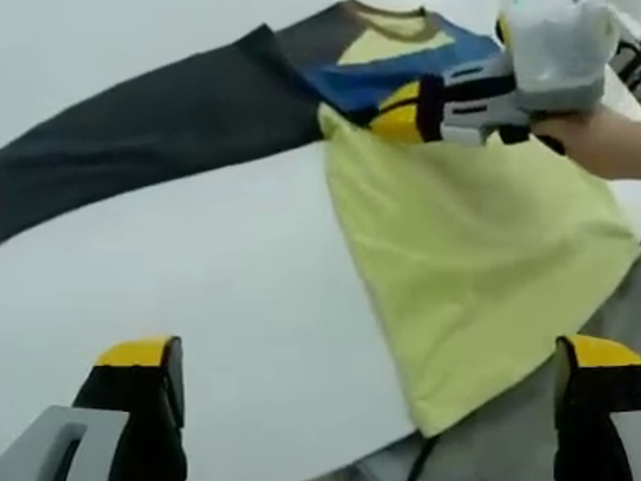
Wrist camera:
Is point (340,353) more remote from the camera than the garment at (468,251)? nope
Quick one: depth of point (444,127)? 23.0 centimetres
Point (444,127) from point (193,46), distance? 24.8 centimetres
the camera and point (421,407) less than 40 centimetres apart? yep
